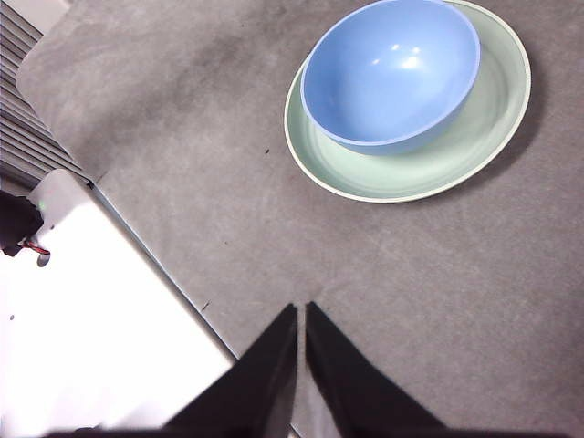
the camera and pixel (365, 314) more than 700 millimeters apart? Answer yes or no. No
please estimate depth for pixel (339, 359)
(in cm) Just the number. 9
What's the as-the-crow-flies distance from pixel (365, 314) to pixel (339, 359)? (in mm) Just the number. 233
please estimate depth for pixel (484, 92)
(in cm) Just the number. 34
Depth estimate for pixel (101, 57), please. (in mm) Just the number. 567
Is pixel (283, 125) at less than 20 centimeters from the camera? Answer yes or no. No
